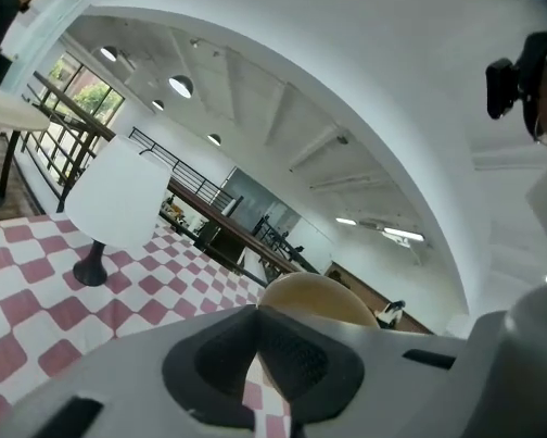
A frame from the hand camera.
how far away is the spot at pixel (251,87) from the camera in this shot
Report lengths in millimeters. 3219 millimeters
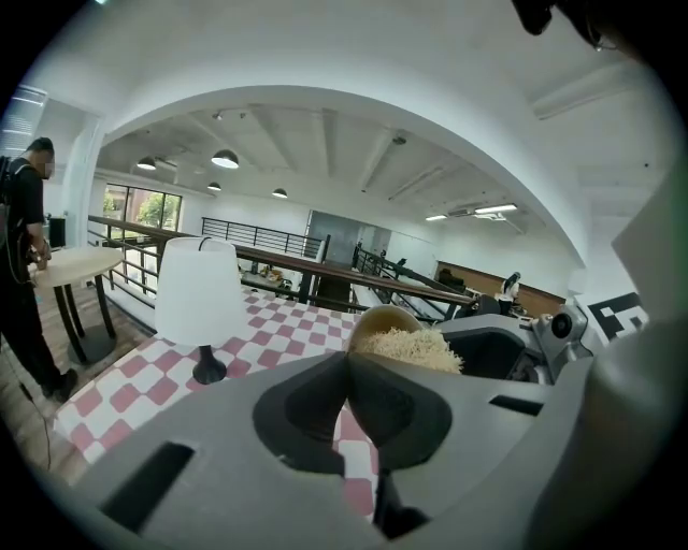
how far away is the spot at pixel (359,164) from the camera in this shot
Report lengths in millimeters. 4113 millimeters
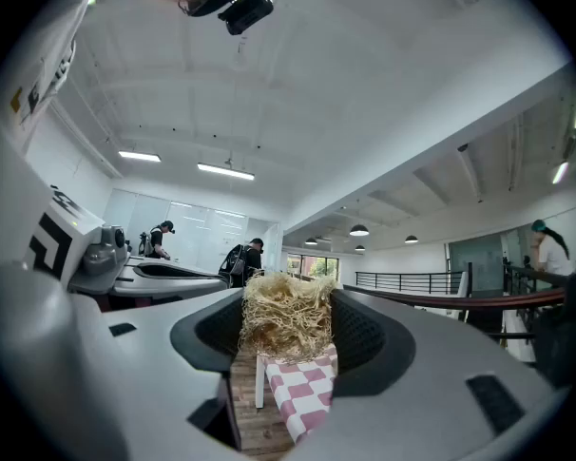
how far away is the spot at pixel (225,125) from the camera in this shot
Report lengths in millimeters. 2447 millimeters
